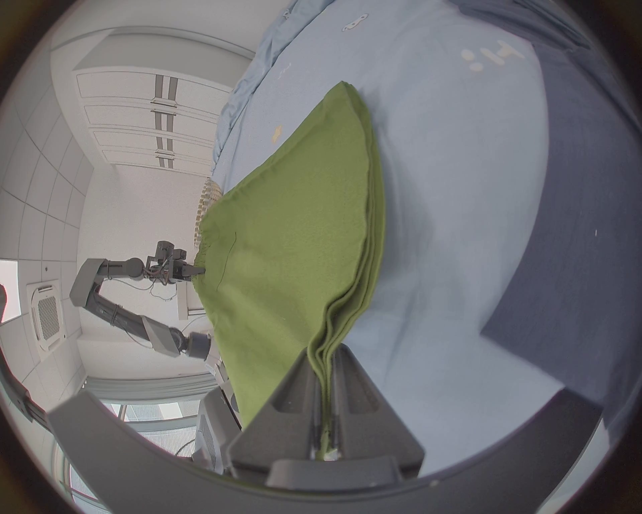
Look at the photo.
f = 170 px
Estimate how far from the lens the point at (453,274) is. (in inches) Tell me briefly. It's 3.1 inches away.
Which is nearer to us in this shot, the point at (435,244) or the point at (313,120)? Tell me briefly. The closer one is the point at (435,244).
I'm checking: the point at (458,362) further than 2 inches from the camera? Yep.
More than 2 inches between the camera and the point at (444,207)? Yep.
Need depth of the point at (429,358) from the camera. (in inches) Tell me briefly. Roughly 3.2 inches.
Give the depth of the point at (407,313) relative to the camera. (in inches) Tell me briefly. I'd say 3.8 inches.
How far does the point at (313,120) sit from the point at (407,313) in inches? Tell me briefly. The distance is about 7.4 inches.
